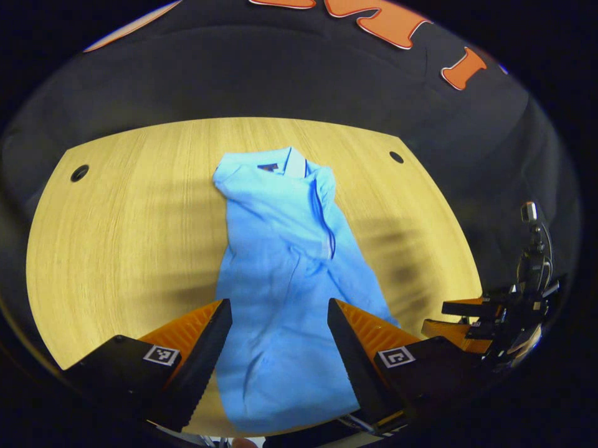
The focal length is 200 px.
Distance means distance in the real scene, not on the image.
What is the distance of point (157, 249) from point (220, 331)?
0.653ft

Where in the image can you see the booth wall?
(256, 74)

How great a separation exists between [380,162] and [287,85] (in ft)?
1.109

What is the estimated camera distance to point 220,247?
26.6 centimetres

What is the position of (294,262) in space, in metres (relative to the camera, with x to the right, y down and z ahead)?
(-0.005, 0.061, 0.276)

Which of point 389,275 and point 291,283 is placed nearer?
point 291,283

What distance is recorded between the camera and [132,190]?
26.1 centimetres

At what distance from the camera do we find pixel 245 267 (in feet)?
0.839

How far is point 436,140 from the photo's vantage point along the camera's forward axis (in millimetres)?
622

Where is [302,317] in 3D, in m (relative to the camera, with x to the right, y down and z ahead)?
(0.007, 0.145, 0.244)

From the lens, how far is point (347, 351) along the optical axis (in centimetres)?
9.4

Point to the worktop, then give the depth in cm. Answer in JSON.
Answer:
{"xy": [132, 236], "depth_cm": 22.8}

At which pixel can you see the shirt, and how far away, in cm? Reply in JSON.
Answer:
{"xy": [288, 273], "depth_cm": 26.7}

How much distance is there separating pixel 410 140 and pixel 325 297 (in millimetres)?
811

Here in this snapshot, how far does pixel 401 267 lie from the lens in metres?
0.334

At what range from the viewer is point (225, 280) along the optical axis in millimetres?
242

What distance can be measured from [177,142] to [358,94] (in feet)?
1.648

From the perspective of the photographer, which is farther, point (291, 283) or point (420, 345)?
point (291, 283)

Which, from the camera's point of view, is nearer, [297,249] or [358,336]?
[358,336]

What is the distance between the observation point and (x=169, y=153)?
32.3 centimetres
